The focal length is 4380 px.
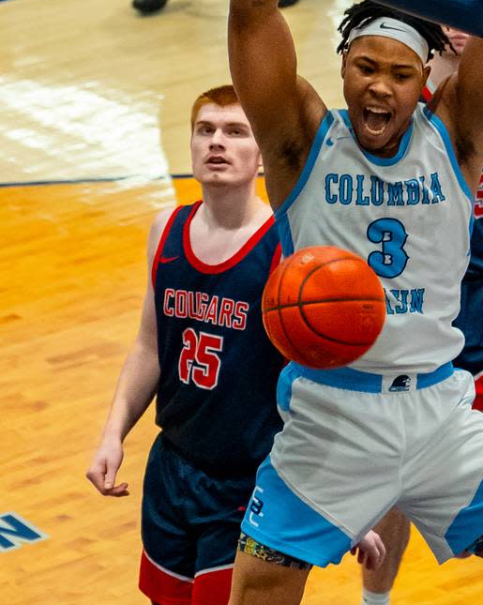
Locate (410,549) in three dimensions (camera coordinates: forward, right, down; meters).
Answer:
(14.73, 0.57, 0.83)

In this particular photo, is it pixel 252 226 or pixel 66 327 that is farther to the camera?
pixel 66 327

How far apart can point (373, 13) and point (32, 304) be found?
7701 mm

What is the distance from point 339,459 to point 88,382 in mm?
6379

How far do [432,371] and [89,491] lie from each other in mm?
4891

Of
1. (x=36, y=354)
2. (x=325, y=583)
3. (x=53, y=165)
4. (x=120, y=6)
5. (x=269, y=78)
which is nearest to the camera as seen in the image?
(x=269, y=78)

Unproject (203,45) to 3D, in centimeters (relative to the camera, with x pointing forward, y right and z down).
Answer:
(2348, -21, -138)

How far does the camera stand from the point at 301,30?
2393cm

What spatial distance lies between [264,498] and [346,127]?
0.90m

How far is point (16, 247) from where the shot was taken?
18.9 metres

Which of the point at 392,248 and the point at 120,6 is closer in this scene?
the point at 392,248

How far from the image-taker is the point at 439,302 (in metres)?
10.4

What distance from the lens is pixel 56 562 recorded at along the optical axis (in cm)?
1440

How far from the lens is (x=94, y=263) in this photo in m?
18.6

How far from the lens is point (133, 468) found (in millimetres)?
15547

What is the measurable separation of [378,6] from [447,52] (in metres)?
1.48

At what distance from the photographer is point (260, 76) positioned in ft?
32.5

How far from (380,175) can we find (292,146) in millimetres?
218

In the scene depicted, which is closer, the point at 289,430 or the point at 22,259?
the point at 289,430

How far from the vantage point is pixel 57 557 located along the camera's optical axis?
14.5 meters

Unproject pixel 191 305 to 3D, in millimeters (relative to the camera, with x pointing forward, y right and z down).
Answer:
(10809, -123, 7)

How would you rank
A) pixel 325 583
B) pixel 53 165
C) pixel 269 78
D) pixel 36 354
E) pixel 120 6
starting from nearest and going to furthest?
pixel 269 78, pixel 325 583, pixel 36 354, pixel 53 165, pixel 120 6

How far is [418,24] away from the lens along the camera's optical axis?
10.3 meters
